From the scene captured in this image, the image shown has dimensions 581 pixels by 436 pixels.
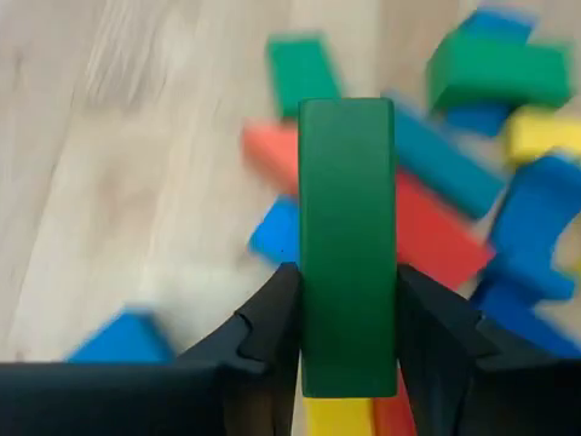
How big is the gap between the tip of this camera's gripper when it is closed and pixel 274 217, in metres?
0.064

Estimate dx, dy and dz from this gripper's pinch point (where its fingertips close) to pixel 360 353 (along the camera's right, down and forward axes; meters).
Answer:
(0.002, 0.012, -0.015)

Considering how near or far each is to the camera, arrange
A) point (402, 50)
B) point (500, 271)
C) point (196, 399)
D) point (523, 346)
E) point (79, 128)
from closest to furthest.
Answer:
point (196, 399), point (523, 346), point (500, 271), point (79, 128), point (402, 50)

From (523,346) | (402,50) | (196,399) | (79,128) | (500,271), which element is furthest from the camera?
(402,50)

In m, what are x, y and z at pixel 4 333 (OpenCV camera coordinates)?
(-0.115, 0.046, 0.160)

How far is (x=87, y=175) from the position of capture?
7.03 inches

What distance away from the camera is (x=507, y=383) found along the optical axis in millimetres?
49

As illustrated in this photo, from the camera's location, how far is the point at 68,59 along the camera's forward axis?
19.2cm

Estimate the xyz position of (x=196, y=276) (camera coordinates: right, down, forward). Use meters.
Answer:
(-0.040, 0.025, 0.171)

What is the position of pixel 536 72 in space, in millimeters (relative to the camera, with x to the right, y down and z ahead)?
(115, -68, 177)

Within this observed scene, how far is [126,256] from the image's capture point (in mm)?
171

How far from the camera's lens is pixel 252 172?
18.5 centimetres

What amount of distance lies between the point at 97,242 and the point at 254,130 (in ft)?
0.274

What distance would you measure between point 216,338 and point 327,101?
62mm

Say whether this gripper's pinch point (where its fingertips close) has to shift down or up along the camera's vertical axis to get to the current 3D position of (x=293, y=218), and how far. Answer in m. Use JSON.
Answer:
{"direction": "up", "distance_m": 0.020}

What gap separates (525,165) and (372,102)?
12.7 cm

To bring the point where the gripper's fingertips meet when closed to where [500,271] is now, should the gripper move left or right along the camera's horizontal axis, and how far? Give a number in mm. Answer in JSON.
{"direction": "right", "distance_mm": 73}

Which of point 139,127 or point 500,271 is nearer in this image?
point 500,271

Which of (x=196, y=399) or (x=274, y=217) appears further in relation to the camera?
(x=274, y=217)

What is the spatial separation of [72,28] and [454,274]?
21.3 centimetres

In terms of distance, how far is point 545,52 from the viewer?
0.593ft

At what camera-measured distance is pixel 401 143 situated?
0.589 feet

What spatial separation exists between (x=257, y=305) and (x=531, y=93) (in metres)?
0.169

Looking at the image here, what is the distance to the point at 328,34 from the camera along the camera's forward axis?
20.7 cm

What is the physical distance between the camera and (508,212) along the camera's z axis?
0.583ft

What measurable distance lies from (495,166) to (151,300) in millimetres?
176

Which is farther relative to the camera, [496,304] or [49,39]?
[49,39]
